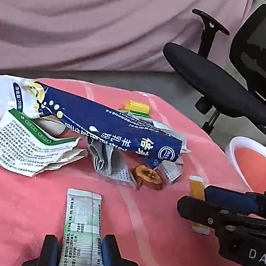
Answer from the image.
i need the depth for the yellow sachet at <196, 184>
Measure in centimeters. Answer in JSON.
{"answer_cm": 23.0}

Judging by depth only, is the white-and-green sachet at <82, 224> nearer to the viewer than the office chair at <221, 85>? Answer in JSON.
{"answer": true}

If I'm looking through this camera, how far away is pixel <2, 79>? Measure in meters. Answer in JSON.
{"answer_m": 0.176}

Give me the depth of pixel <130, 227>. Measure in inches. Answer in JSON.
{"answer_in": 5.9}

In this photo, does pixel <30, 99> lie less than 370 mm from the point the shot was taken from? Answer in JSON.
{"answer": true}

